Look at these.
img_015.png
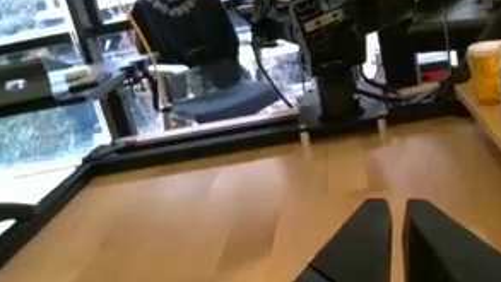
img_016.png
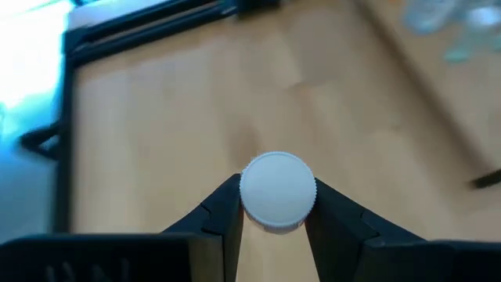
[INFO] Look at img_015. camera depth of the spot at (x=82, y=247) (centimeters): 61.6
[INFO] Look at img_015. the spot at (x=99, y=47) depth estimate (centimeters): 348.6
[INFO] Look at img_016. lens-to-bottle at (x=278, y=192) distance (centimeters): 8.6
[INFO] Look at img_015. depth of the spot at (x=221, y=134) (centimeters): 85.0
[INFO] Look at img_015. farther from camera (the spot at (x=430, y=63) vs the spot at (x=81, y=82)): spot at (x=81, y=82)
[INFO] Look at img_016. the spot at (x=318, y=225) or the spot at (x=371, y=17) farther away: spot at (x=371, y=17)
